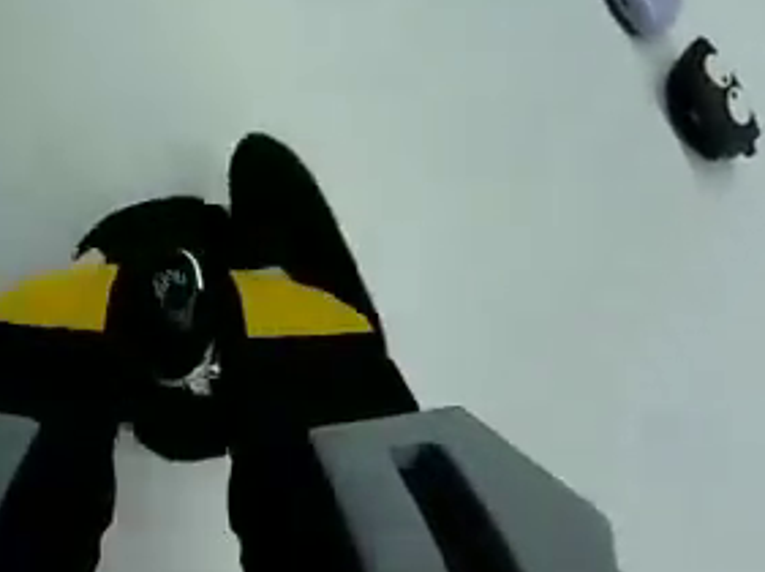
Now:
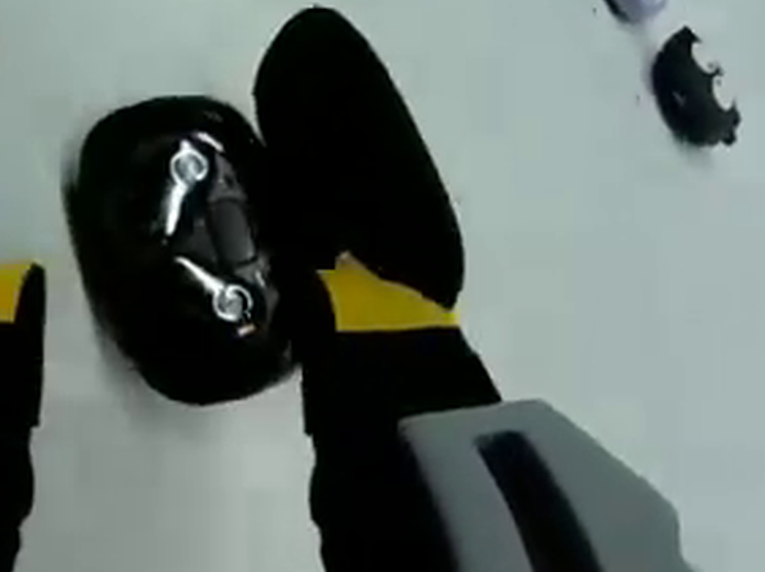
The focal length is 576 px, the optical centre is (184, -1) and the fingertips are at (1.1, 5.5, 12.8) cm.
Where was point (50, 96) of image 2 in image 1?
[64, 172]
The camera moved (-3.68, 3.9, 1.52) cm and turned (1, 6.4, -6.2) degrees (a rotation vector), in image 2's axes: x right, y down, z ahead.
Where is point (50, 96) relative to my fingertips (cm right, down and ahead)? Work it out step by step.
In image 1: (64, 172)
Lens distortion: too large to triangulate
Depth by eye: about 18.7 cm
Right of the camera: about -4.5 cm
Down from the camera: about 3.2 cm
Offset = (right, down, depth) - fingertips = (-4.5, 3.2, 18.7) - (1.1, 5.5, 12.8) = (-5.6, -2.3, 5.9) cm
Between the fingers? no
